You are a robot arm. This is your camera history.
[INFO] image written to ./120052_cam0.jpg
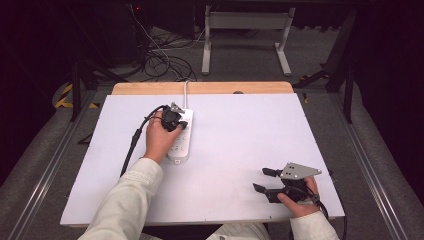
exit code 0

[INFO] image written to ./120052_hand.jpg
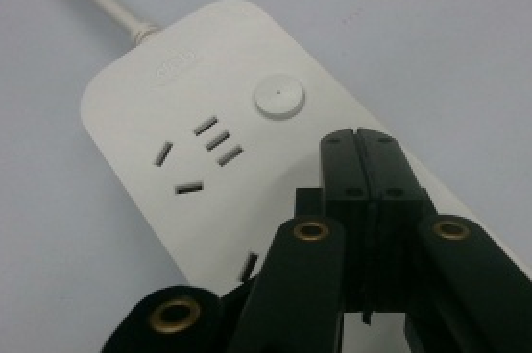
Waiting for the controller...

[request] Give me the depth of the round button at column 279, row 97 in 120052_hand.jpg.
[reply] 12.1 cm
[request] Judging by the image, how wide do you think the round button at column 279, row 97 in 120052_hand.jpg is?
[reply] 1.5 cm
